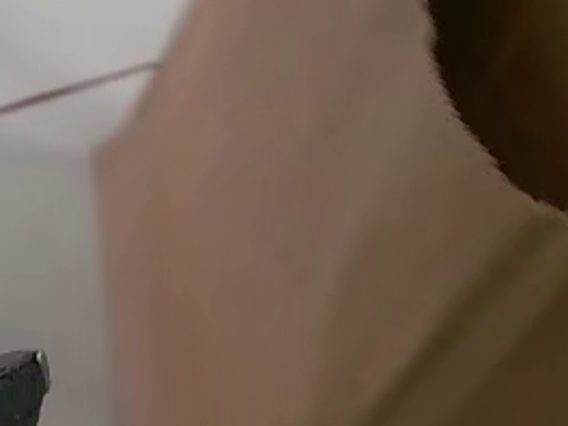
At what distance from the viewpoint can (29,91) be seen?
0.33 metres

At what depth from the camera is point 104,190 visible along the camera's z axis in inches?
11.70

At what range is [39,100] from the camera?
0.33 meters

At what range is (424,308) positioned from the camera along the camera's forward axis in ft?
0.40

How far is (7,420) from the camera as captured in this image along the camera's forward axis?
84 mm

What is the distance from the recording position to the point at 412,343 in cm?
12.1

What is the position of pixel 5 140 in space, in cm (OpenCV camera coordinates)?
(-9.9, -2.5, 30.4)

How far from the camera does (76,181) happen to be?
302 mm

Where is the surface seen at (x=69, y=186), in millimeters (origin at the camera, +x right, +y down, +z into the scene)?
(-75, -9, 299)

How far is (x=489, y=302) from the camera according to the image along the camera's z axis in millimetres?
116

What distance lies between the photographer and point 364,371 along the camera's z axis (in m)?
0.13

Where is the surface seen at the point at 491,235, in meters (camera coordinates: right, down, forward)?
(0.027, 0.003, 0.113)
